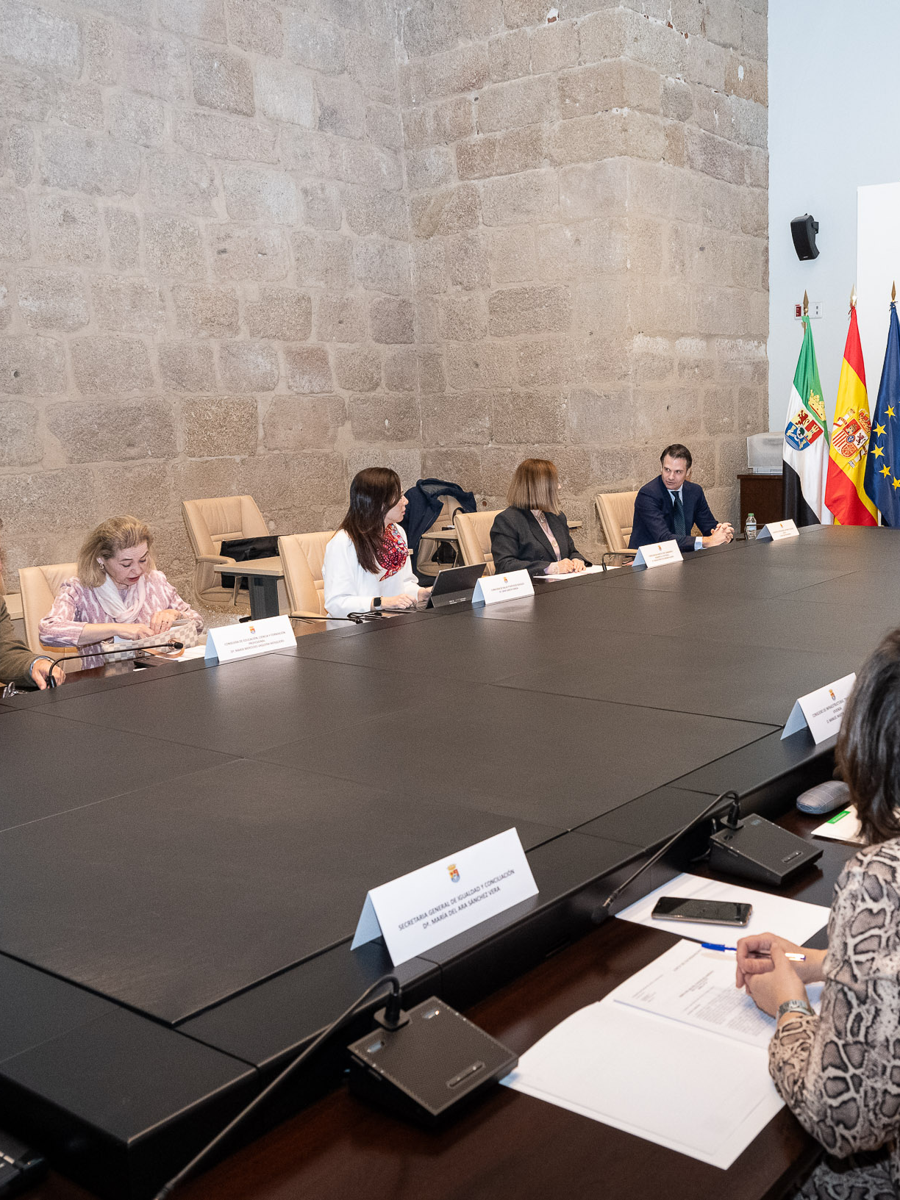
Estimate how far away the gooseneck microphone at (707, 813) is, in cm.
156.2
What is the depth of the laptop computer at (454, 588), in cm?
390.6
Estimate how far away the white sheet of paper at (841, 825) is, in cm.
175.6
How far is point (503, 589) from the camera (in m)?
3.762
